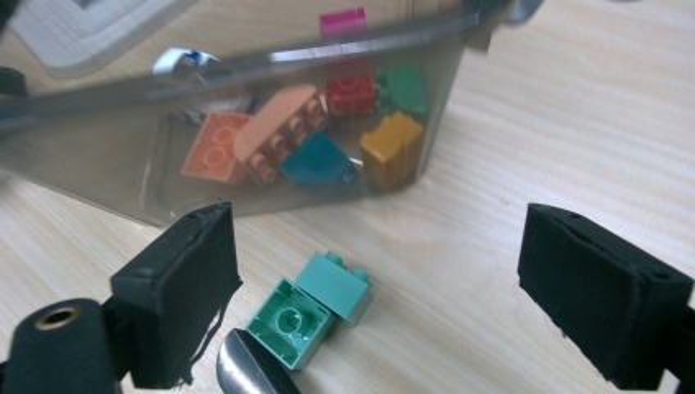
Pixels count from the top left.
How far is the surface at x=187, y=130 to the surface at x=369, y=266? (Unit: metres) 0.120 metres
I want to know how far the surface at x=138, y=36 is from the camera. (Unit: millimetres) 321 millimetres
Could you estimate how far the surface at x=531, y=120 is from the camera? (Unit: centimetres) 22.9 centimetres
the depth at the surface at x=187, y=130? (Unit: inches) 5.1 inches
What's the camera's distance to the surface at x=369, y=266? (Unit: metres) 0.203 metres
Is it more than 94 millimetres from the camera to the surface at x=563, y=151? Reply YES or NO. YES
